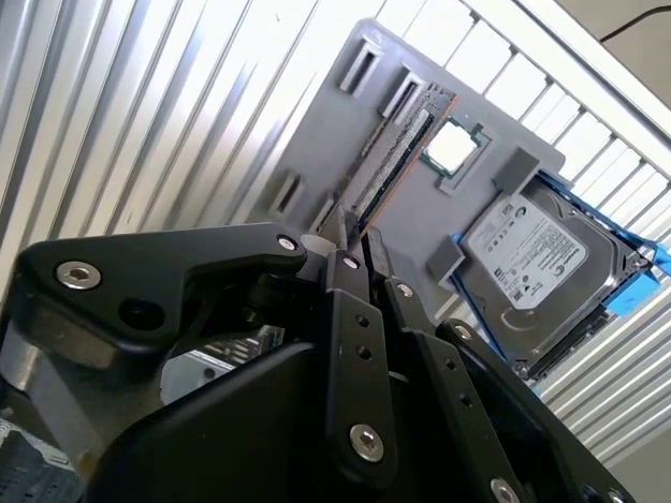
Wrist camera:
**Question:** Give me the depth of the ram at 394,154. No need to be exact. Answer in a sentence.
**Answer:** The distance from the camera to the ram at 394,154 is 6 inches.

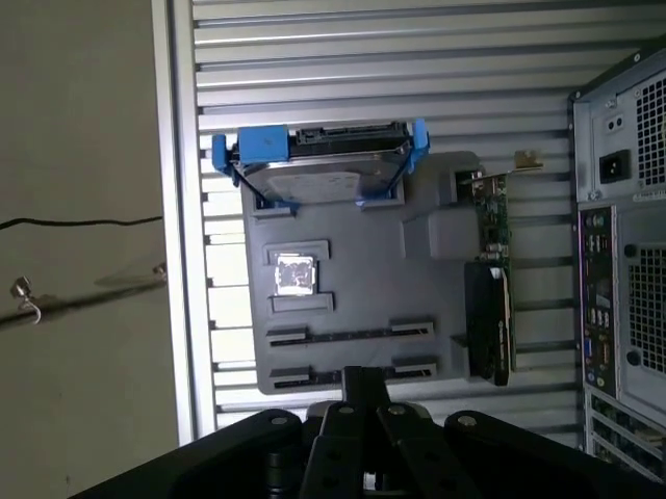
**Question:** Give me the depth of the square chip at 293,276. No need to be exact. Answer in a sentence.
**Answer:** The distance from the camera to the square chip at 293,276 is 14 inches.

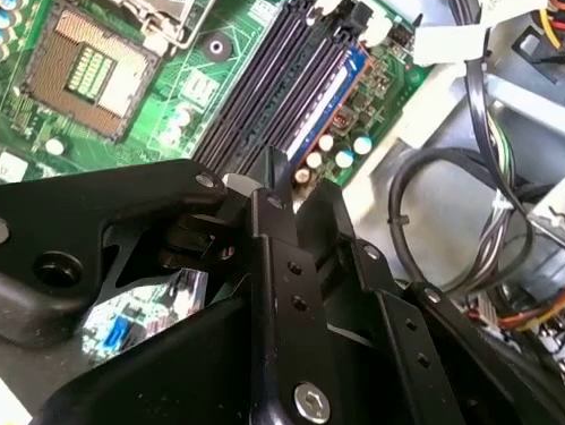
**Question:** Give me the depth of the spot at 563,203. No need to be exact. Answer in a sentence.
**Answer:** The distance from the camera to the spot at 563,203 is 7 inches.

